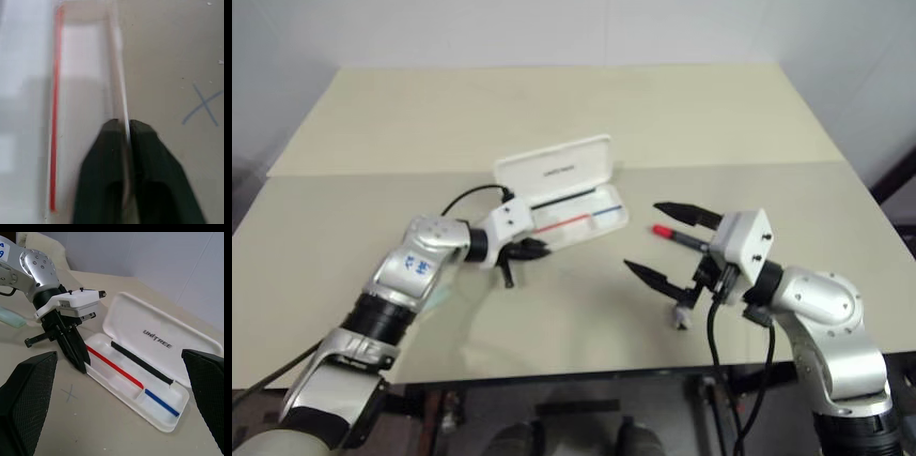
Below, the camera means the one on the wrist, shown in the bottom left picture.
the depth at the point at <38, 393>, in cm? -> Close to 7.4 cm.
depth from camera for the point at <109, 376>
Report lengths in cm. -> 29.9 cm or so.
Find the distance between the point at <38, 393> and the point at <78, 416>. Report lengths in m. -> Best guess: 0.169 m.
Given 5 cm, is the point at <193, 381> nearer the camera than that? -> No.
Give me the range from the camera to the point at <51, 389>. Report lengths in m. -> Estimated at 0.092 m.
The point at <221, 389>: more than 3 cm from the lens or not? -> Yes.
